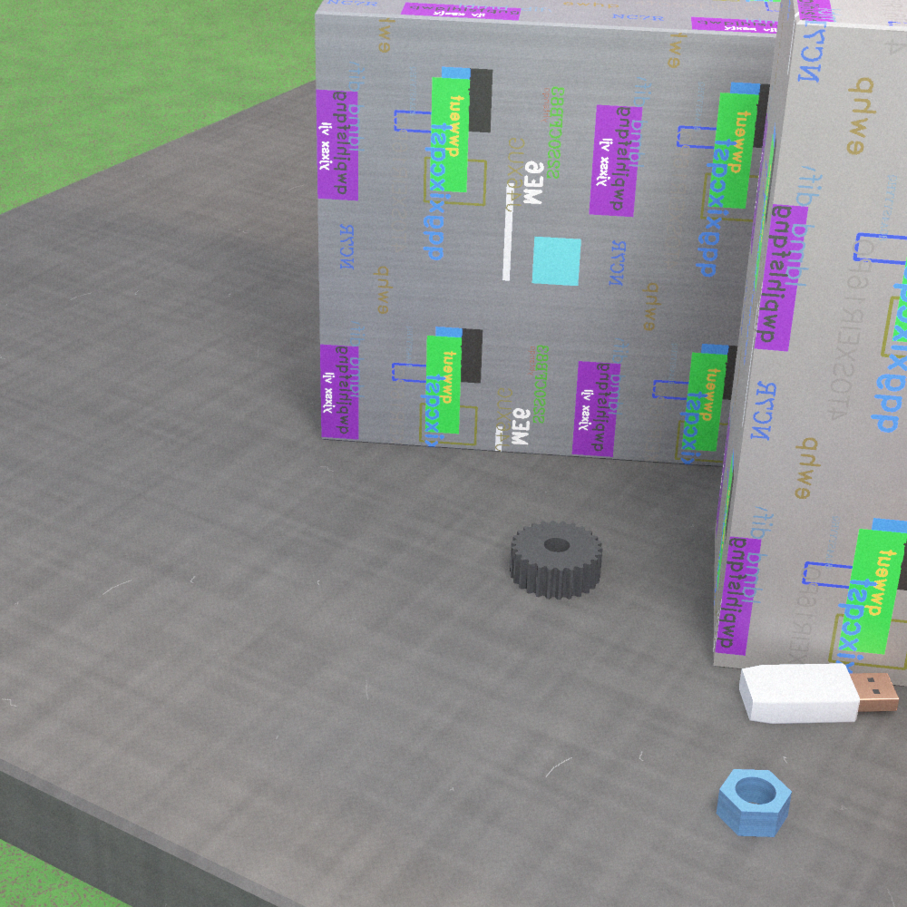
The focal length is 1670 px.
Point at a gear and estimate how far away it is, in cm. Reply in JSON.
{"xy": [556, 560], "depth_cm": 51.1}
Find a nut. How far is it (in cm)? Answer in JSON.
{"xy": [756, 792], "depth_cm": 43.2}
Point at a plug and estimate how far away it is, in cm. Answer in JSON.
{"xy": [813, 693], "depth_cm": 46.1}
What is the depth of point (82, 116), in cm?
275.7
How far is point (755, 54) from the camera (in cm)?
51.1
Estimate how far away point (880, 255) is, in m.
0.415
